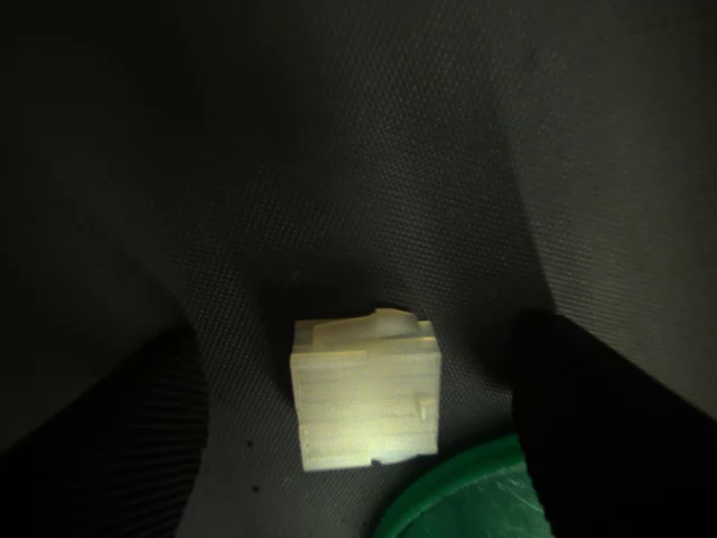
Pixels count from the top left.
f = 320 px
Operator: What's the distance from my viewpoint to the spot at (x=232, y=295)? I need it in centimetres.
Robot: 9.3cm
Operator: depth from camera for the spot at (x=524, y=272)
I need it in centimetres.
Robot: 9.6cm
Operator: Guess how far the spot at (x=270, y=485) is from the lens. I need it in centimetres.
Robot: 10.2cm
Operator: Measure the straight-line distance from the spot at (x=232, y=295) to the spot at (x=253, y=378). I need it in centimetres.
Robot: 2.9cm
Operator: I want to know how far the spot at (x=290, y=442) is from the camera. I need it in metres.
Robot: 0.100m
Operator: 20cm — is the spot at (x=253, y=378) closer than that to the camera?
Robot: Yes
